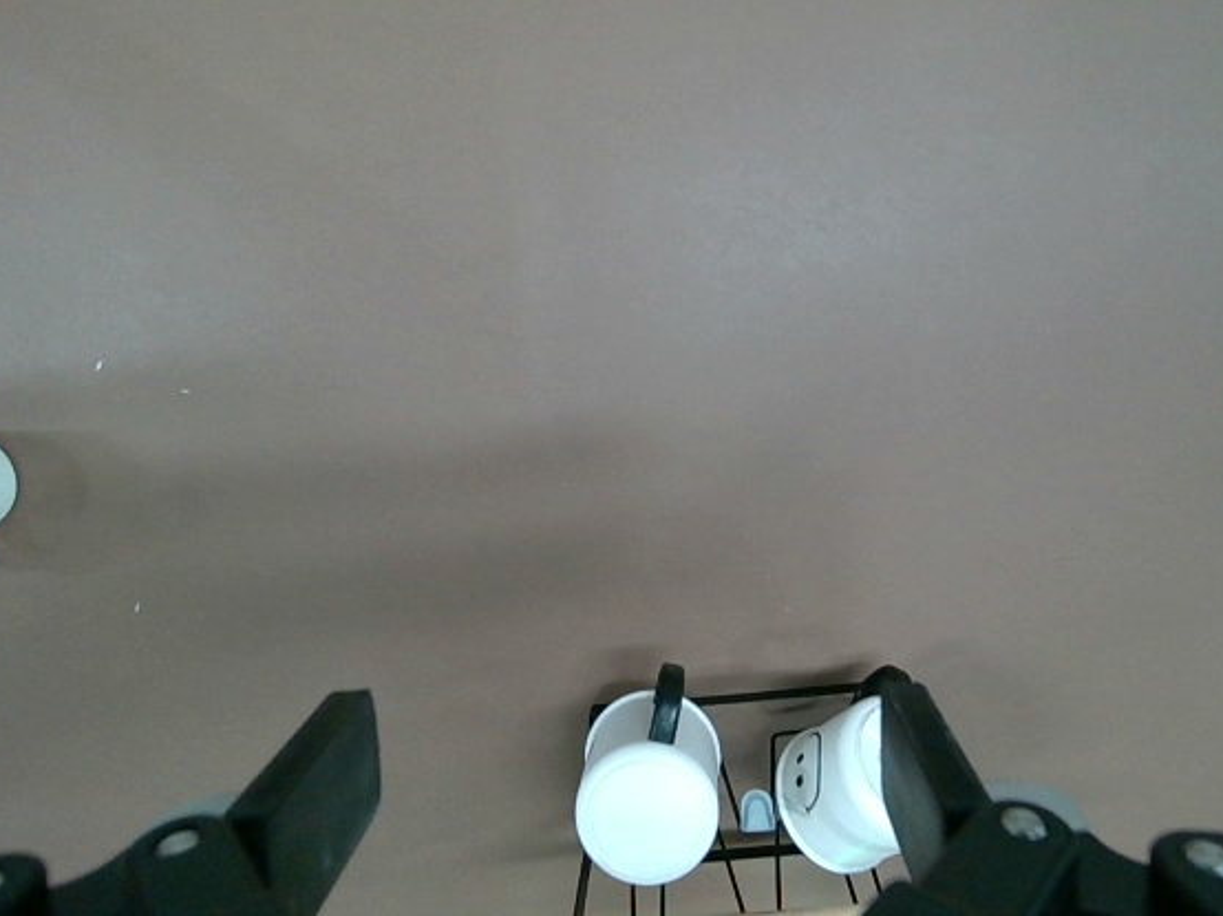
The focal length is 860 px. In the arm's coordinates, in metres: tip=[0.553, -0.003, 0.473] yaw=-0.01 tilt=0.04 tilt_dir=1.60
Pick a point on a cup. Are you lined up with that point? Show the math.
Cup: at (645, 806)
Spot straight below the gripper: (668, 420)
Offset right in the picture ~ -0.017 m
Offset up in the picture ~ -0.221 m
Picture right, in the arm's axes = (cos(yaw), sin(yaw)) = (cos(-0.01), sin(-0.01)) = (1.000, -0.010)
Picture up, in the arm's axes = (-sin(yaw), cos(yaw)) = (0.010, 1.000)
Move = offset right * picture right + offset up * picture up = -0.017 * (1.000, -0.010) + (-0.221) * (0.010, 1.000) = (-0.019, -0.221) m
Target = tip + move = (0.553, -0.003) + (-0.019, -0.221) = (0.534, -0.224) m
Length of the move = sqrt((-0.019)**2 + (-0.221)**2) = 0.222 m
Lined up (within 0.02 m)? 0.222 >= 0.02, so no
